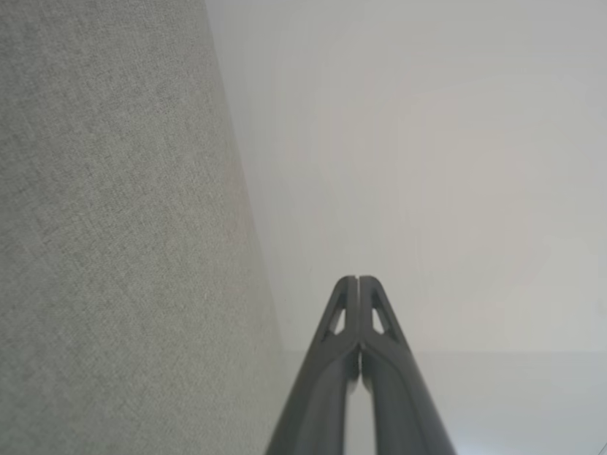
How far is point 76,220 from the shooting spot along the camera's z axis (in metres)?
0.174

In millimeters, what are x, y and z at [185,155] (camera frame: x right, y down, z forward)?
(-82, -51, 267)

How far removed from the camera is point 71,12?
0.172 meters

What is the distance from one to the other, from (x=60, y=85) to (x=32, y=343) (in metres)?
0.107

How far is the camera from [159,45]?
0.243 m

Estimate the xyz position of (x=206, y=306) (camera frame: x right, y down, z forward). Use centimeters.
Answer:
(-7.3, 6.0, 29.1)

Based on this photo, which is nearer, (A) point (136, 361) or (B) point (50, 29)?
(B) point (50, 29)

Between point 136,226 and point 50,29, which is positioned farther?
point 136,226

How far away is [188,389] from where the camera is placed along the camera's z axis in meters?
0.263

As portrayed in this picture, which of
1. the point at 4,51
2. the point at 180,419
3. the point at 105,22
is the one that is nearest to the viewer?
the point at 4,51

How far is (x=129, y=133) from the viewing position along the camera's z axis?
0.685 ft

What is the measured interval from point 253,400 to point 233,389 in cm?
7.2

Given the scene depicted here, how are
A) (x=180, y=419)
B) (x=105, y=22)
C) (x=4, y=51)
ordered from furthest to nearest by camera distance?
(x=180, y=419) > (x=105, y=22) > (x=4, y=51)

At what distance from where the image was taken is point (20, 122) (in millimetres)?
149

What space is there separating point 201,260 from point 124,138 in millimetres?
109

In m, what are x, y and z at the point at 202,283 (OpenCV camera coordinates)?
(-0.074, 0.042, 0.284)

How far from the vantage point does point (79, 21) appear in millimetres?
176

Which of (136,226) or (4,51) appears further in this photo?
(136,226)

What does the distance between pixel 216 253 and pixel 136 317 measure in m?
0.107

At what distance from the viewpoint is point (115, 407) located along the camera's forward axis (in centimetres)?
19.6

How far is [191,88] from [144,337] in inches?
7.01

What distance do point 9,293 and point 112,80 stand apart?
113 mm

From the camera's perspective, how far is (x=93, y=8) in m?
0.185
